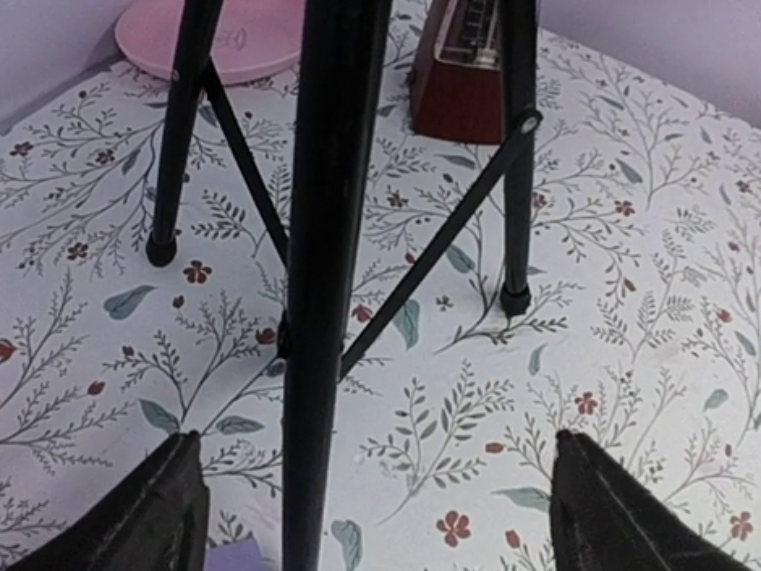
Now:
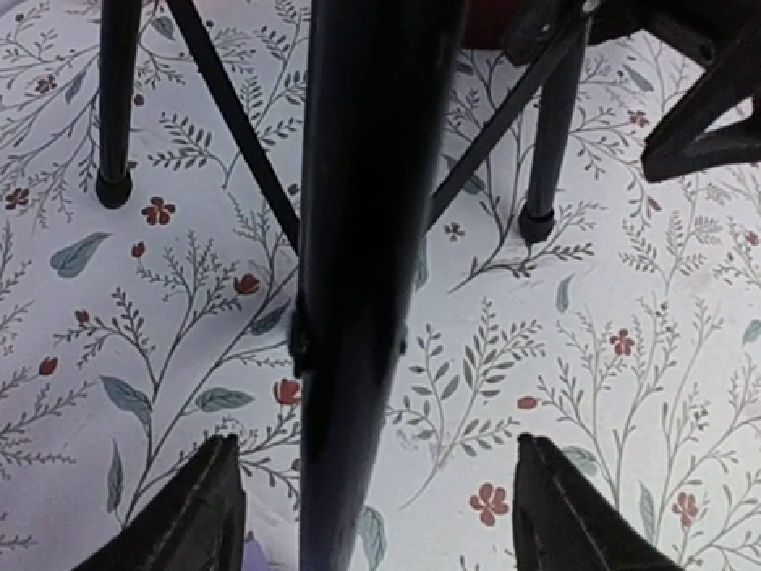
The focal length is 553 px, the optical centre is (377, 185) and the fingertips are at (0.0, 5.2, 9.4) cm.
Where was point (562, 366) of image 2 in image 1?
[528, 419]
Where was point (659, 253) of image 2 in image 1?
[630, 327]
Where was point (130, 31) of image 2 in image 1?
[186, 134]
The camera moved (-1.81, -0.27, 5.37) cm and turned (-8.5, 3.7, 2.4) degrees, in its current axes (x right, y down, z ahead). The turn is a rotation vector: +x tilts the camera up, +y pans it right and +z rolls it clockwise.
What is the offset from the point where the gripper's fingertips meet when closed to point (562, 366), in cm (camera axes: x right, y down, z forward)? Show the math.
Match in image 1: (528, 419)
Lens distortion: noticeable, but triangulation still works here
With the camera's turn undone = (528, 419) rotated by (8.5, -3.7, -2.4) degrees = (491, 319)
Shift in x = 491 - 562 = -71 px
Pixels from centre = 491 - 377 = 114 px
Depth = (focal length × move right - pixels from centre × move ahead) / shift = (553 × (-1.81) - 114 × 5.37) / (-71) = (-1000.93 - 612.18) / (-71) = -1613.11 / (-71) = 22.7 cm
Right of the camera ≈ 8.2 cm
Down from the camera ≈ 8.0 cm
From the fingertips = (right, down, depth) - fingertips = (8.2, 8.0, 22.7) - (0.0, 5.2, 9.4) = (8.2, 2.8, 13.3) cm
Between the fingers? no
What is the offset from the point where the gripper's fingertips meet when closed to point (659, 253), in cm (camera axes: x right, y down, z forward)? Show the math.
Match in image 1: (630, 327)
Lens distortion: noticeable, but triangulation still works here
With the camera's turn undone = (630, 327) rotated by (8.5, -3.7, -2.4) degrees = (586, 230)
Shift in x = 586 - 659 = -73 px
Pixels from centre = 586 - 377 = 209 px
Depth = (focal length × move right - pixels from centre × move ahead) / shift = (553 × (-1.81) - 209 × 5.37) / (-73) = (-1000.93 - 1122.33) / (-73) = -2123.26 / (-73) = 29.1 cm
Right of the camera ≈ 16.4 cm
Down from the camera ≈ 3.9 cm
From the fingertips = (right, down, depth) - fingertips = (16.4, 3.9, 29.1) - (0.0, 5.2, 9.4) = (16.4, -1.3, 19.7) cm
Between the fingers? no
